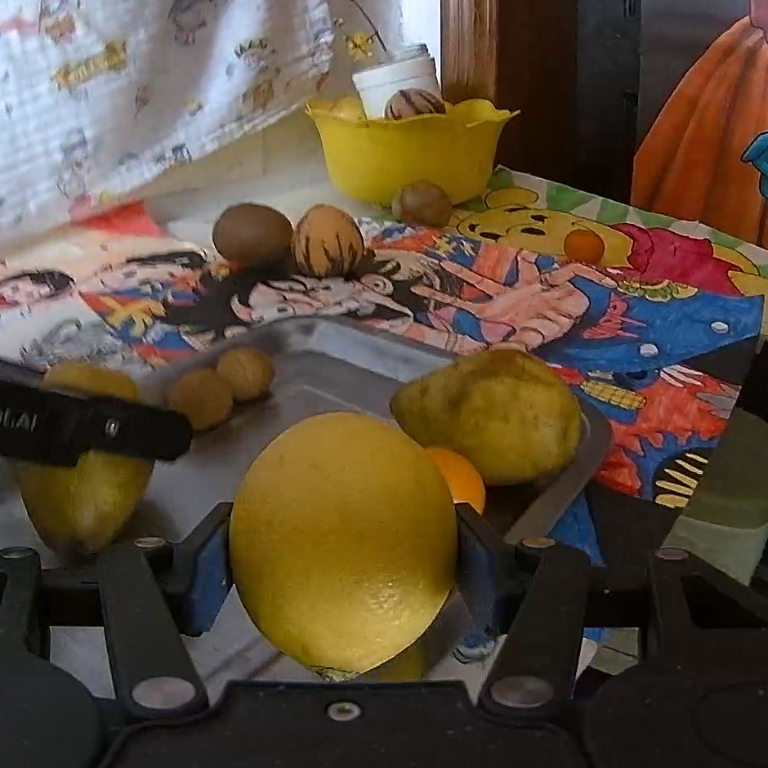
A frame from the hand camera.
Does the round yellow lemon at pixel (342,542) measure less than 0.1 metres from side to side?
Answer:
yes
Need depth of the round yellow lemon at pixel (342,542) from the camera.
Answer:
0.106 metres
